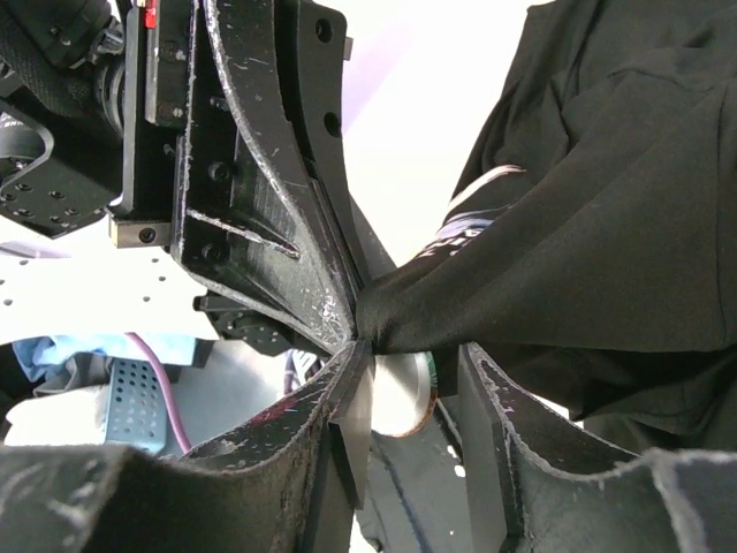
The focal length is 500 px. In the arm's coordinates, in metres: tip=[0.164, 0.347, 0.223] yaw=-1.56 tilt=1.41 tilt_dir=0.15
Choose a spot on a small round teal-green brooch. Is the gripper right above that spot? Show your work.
Small round teal-green brooch: at (401, 394)
Where the gripper would land: (412, 348)
Offset right in the picture ≈ 0.001 m
Offset up in the picture ≈ -0.015 m
Picture right, in the arm's axes = (cos(yaw), sin(yaw)) = (cos(-1.56), sin(-1.56)) = (0.011, -1.000)
Picture up, in the arm's axes = (-sin(yaw), cos(yaw)) = (1.000, 0.011)
Move = offset right * picture right + offset up * picture up = 0.001 * (0.011, -1.000) + (-0.015) * (1.000, 0.011) = (-0.015, -0.001) m
Target = tip + move = (0.164, 0.347) + (-0.015, -0.001) = (0.149, 0.346) m
Distance to move = sqrt((-0.015)^2 + (-0.001)^2) = 0.015 m
Lined up (within 0.02 m)? 0.015 < 0.02, so yes
